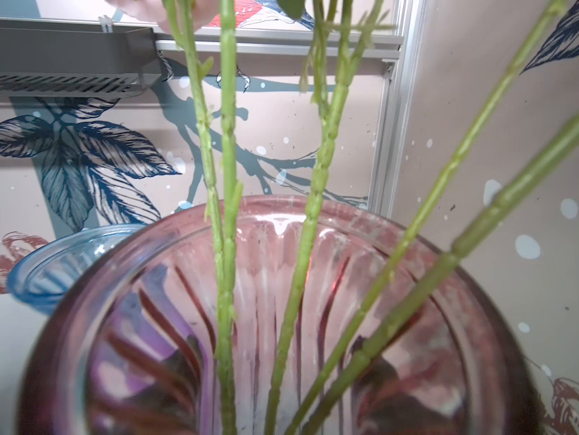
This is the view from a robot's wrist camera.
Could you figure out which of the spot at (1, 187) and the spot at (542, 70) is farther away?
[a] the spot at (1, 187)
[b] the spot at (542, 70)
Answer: a
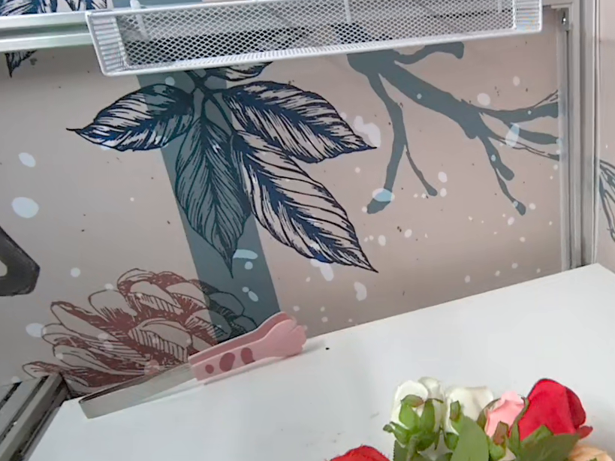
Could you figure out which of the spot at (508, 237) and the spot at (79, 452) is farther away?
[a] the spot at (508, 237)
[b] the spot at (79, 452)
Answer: a
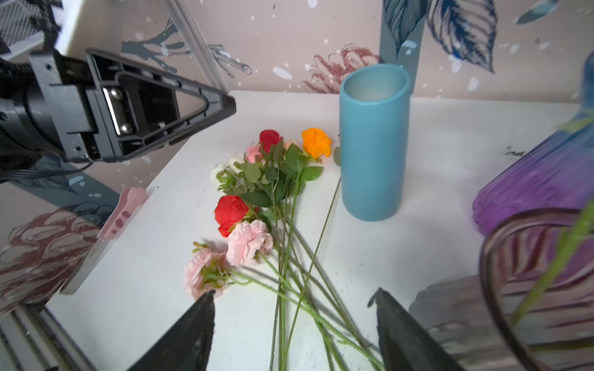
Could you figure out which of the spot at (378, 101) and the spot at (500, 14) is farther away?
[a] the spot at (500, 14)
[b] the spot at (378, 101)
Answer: a
